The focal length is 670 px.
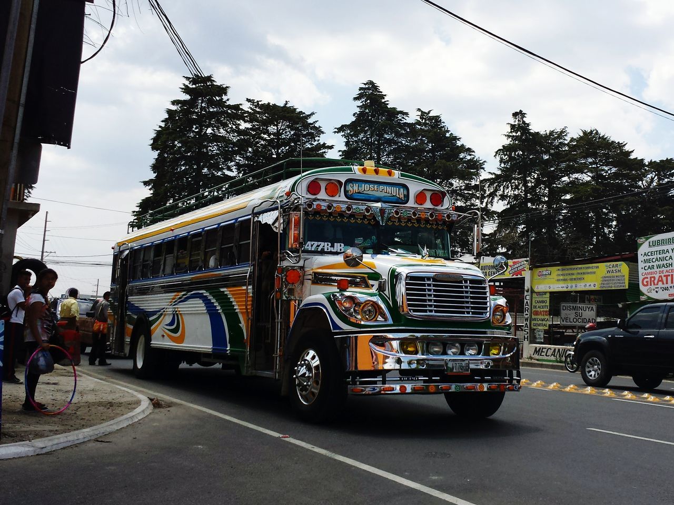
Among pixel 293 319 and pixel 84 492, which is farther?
pixel 293 319

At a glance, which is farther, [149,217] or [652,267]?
[652,267]

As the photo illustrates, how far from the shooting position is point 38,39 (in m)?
8.38

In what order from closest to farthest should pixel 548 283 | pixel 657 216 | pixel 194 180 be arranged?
1. pixel 548 283
2. pixel 194 180
3. pixel 657 216

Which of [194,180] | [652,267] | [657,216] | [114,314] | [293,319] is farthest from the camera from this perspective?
[657,216]

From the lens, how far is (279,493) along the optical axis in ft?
17.3

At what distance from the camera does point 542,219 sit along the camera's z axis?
2178 inches

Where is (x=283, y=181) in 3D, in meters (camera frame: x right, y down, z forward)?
(-0.81, -1.08, 10.05)

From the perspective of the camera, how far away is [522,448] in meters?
7.12

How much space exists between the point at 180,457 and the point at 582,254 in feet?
164

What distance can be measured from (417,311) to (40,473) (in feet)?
14.1

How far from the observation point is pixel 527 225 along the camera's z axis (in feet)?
184

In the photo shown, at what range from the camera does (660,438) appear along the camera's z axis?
8094mm

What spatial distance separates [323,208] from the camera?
9.06m

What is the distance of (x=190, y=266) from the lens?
1238cm

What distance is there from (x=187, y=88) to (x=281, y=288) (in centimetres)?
3911

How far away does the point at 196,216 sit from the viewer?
12.7 meters

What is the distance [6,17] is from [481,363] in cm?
707

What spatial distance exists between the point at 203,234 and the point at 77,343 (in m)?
3.34

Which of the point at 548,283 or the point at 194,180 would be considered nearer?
the point at 548,283

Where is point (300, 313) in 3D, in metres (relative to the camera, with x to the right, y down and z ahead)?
(-0.47, 0.80, 8.66)

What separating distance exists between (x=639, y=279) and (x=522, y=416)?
1740 centimetres

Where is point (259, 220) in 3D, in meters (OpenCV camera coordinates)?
(-1.16, -0.48, 9.94)
